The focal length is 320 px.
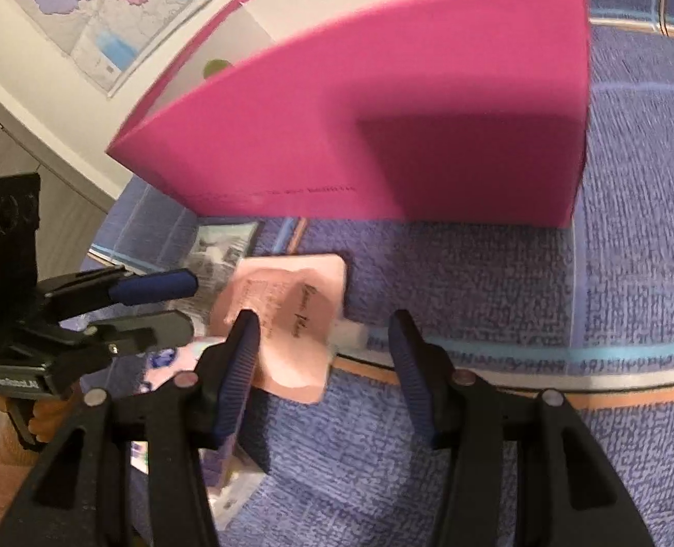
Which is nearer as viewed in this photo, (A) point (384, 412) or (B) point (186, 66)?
(A) point (384, 412)

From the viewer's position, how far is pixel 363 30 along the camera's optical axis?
5.9cm

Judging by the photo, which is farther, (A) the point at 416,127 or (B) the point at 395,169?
(B) the point at 395,169

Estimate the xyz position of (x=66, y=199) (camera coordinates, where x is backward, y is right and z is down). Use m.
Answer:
(-0.996, -1.197, -0.288)

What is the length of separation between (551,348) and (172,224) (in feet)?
1.05

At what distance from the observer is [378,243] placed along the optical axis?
15.7 cm

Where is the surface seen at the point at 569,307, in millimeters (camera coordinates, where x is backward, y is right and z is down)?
(-97, 89, 16)

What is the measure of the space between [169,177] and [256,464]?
19.0 cm

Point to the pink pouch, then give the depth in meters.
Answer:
[294, 322], 0.147 meters

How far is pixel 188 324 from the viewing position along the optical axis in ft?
0.43

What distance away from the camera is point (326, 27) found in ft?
0.20

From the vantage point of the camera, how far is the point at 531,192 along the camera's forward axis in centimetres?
9.6

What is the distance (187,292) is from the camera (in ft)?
0.60

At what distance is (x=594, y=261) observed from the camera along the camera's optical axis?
9.7 centimetres

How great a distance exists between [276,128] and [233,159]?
0.144 feet

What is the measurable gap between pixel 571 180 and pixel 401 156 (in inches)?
2.45

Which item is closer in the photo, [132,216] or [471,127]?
[471,127]

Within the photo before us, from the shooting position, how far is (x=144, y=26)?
0.32 m
